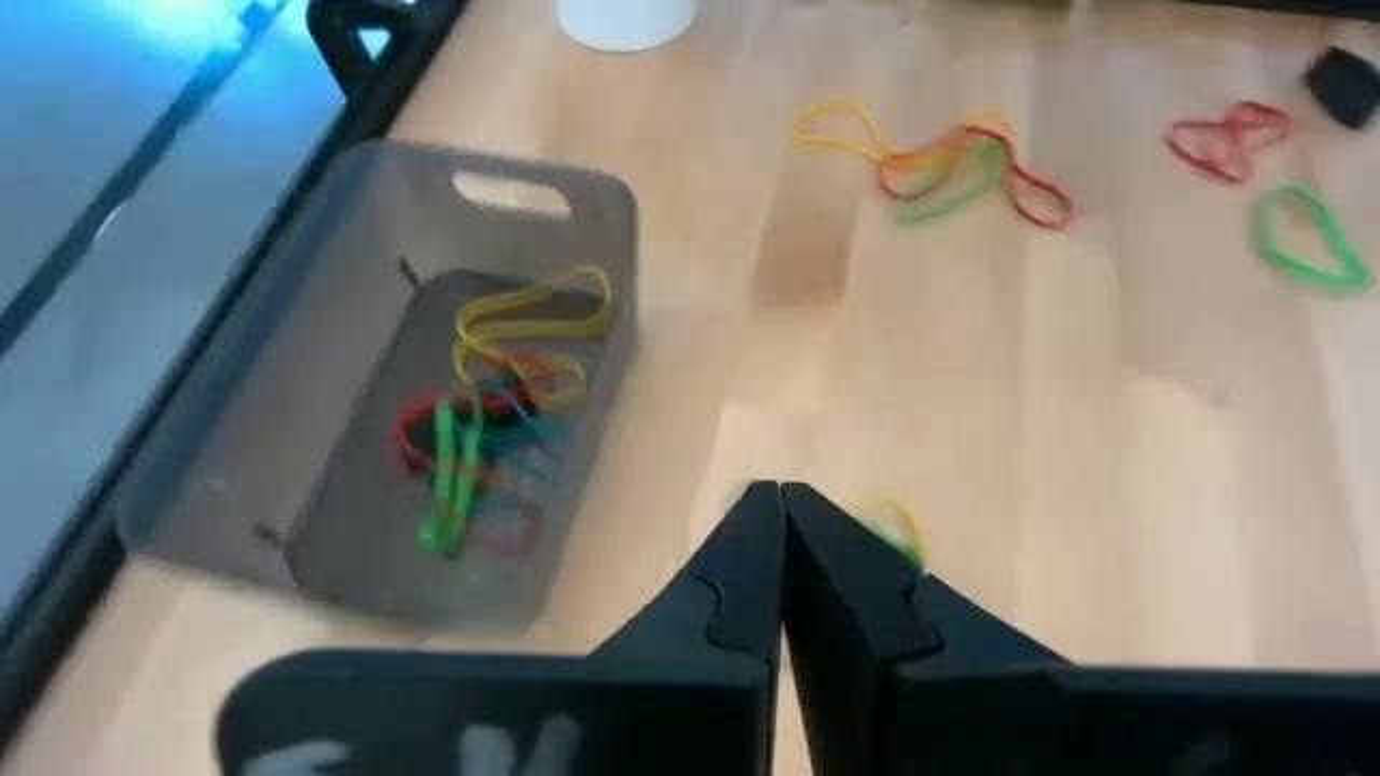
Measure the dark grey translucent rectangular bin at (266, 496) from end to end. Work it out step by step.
Real size ≈ 20.5 cm
Edge pixels: (312, 598), (464, 154)
Apparent size = √((464 - 312)² + (598 - 154)²) = 469 px
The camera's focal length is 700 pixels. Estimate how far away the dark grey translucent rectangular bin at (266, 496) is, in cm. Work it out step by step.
Distance from the camera = focal length · real size / apparent size = 700 · 20.5 / 469 = 30.6 cm
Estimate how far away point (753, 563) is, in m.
0.077
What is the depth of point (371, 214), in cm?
32.6
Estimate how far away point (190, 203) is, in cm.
158.2
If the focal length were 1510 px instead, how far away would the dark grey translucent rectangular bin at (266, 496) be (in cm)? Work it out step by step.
Distance from the camera = focal length · real size / apparent size = 1510 · 20.5 / 469 = 66.0 cm
